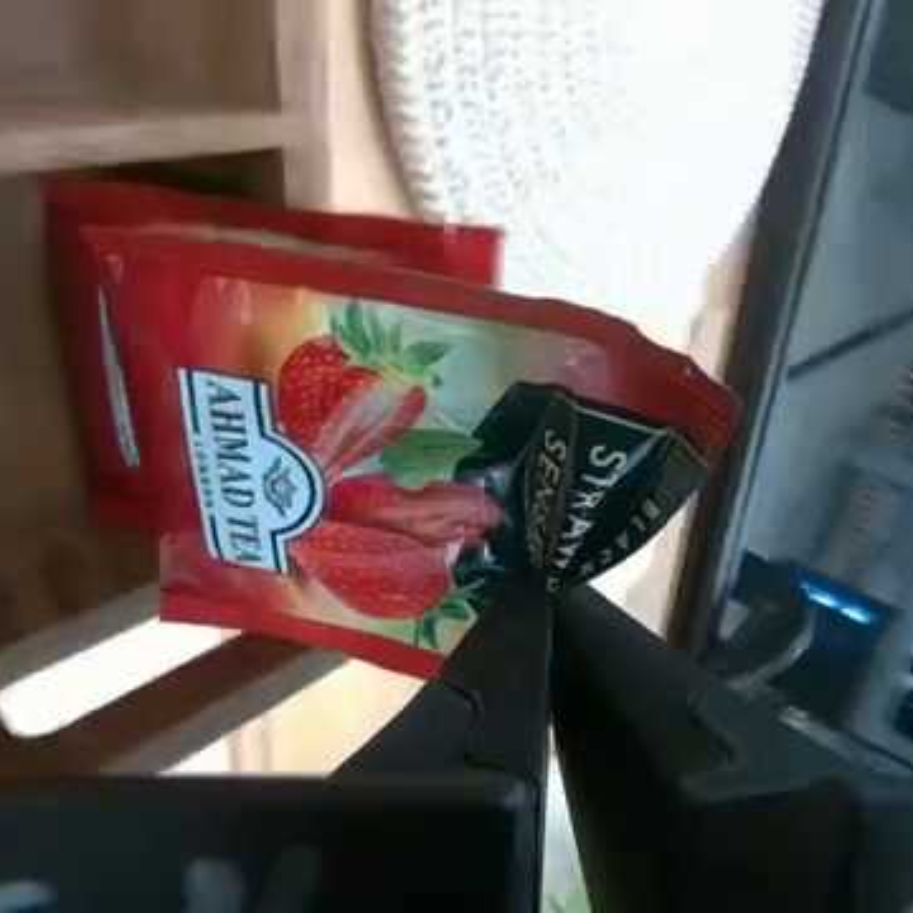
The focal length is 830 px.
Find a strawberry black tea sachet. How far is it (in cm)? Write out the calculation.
Position in the image: (427, 434)
Edges: (140, 416), (664, 524)
Span in pixels = sqrt((664 - 140)^2 + (524 - 416)^2) = 535 px
Physical span: about 7.0 cm
Distance = focal length * physical span / span in pixels = 830 * 7.0 / 535 = 10.9 cm
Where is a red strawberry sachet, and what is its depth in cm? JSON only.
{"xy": [432, 249], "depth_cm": 10.6}
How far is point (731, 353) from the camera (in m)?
0.36
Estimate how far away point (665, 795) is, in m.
0.06
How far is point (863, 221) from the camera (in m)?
2.92
